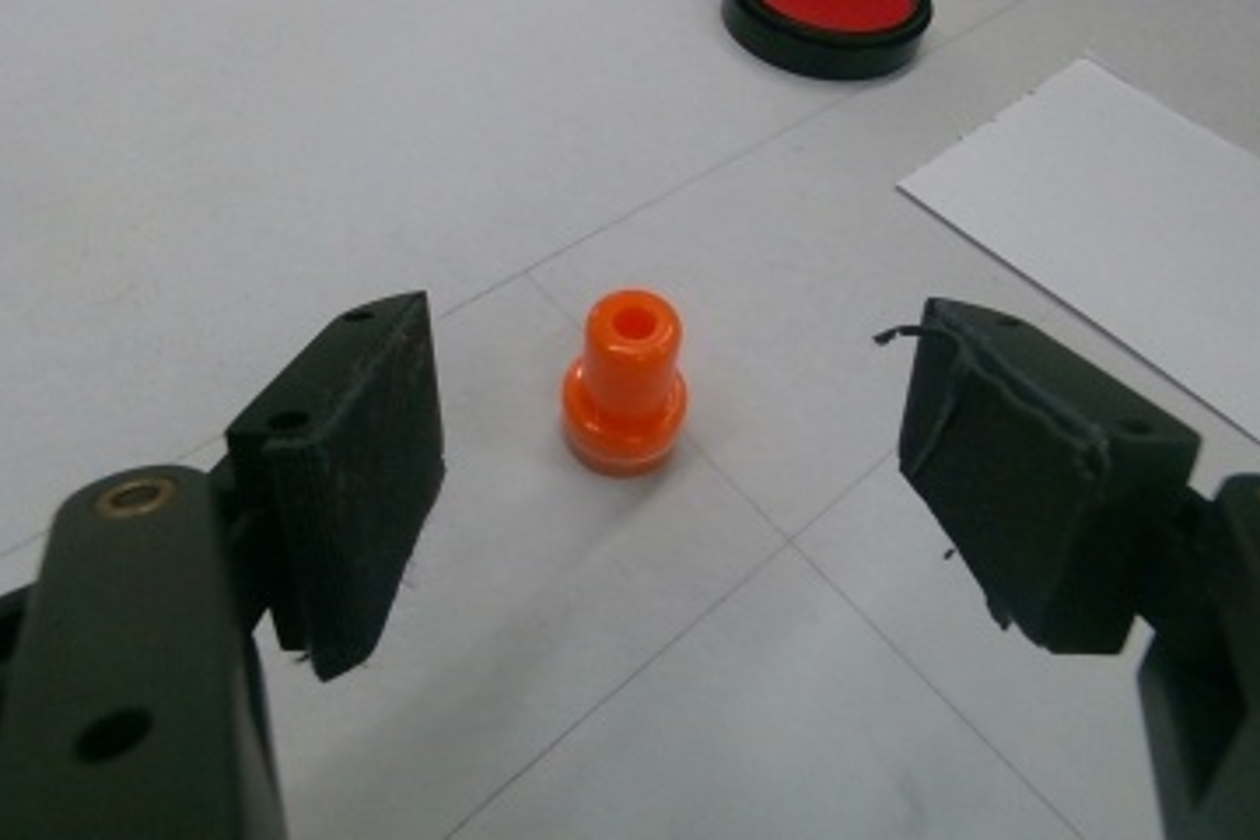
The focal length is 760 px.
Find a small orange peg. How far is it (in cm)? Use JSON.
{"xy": [624, 383], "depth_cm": 13.8}
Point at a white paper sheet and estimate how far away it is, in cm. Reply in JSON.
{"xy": [1177, 246], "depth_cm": 20.8}
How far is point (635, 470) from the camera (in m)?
0.154
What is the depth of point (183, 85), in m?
0.209
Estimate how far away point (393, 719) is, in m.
0.126
